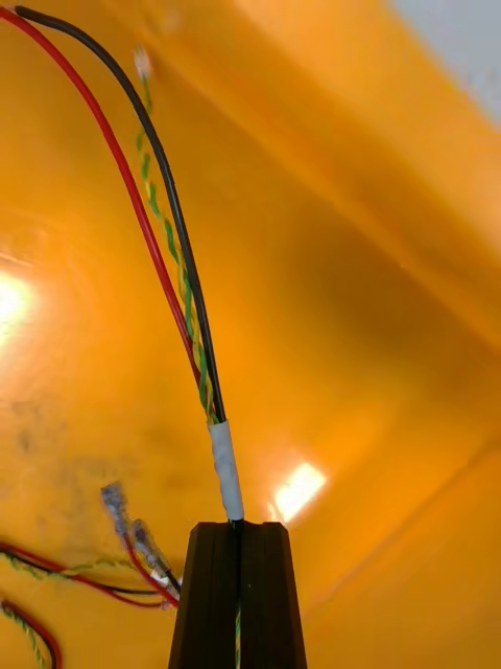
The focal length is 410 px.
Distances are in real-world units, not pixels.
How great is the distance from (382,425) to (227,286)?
3.36 inches

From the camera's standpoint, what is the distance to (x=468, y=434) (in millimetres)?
171

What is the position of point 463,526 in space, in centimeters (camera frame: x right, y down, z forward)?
(9.1, 7.9, 16.7)

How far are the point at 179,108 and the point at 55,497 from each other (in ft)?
0.498

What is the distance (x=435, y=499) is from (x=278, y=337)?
0.106 m

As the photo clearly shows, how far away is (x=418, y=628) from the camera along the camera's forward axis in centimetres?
16.0

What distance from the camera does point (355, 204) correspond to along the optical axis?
5.12 inches

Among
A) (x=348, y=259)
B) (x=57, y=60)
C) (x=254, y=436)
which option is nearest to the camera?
(x=57, y=60)

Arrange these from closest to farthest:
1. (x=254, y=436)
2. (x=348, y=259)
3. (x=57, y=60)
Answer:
(x=57, y=60), (x=348, y=259), (x=254, y=436)

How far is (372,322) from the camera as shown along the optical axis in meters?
0.151

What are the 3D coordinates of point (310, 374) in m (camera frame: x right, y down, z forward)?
(0.026, 0.015, 0.156)

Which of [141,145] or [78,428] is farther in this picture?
[78,428]

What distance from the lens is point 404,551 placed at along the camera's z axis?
0.590 ft

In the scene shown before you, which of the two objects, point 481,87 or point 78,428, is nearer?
point 481,87

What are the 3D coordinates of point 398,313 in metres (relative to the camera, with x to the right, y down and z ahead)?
(0.057, -0.008, 0.150)

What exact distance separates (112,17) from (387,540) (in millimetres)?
222

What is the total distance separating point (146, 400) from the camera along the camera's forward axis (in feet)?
0.508

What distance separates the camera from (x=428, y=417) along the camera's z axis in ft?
0.547

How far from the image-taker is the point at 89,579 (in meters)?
0.182

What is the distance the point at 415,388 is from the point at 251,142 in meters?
0.110

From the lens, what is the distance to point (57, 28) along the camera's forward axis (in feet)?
0.374

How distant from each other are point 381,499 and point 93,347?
137mm

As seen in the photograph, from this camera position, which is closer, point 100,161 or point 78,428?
point 100,161
